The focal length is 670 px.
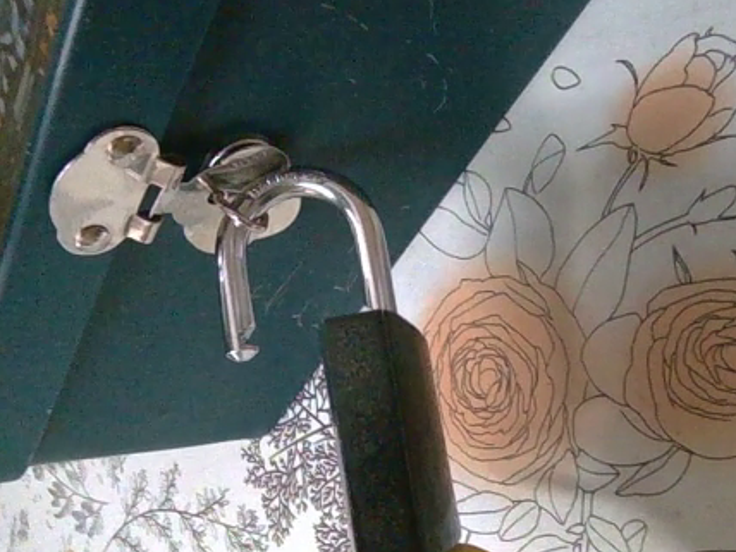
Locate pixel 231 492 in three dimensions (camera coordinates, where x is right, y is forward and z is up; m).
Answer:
(-0.039, 0.193, -0.063)

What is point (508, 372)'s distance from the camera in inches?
4.74

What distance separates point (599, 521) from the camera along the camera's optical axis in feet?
0.342

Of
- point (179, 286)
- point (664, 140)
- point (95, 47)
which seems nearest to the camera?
point (95, 47)

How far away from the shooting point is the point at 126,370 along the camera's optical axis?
0.132 metres

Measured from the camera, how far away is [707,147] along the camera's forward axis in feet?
0.315

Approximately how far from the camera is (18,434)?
123 mm

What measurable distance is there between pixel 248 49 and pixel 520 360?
0.068 m

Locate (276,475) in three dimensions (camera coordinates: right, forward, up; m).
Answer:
(-0.024, 0.176, -0.053)

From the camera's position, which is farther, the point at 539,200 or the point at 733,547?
the point at 539,200

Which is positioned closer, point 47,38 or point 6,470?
point 47,38

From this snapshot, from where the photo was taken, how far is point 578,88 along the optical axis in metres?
0.113

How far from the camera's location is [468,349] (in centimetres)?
12.8

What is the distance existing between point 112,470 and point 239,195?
0.197 metres

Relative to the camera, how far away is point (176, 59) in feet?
0.278

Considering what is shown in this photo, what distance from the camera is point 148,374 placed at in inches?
5.37

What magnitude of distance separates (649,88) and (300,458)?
11.6 cm

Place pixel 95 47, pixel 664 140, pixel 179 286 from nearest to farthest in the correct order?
pixel 95 47 → pixel 664 140 → pixel 179 286

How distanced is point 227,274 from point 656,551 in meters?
0.078

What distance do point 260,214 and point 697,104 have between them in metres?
0.068

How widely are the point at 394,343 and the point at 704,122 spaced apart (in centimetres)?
5.7

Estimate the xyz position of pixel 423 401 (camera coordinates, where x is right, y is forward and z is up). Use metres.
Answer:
(0.007, 0.083, -0.016)

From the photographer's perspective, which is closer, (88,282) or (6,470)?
(88,282)
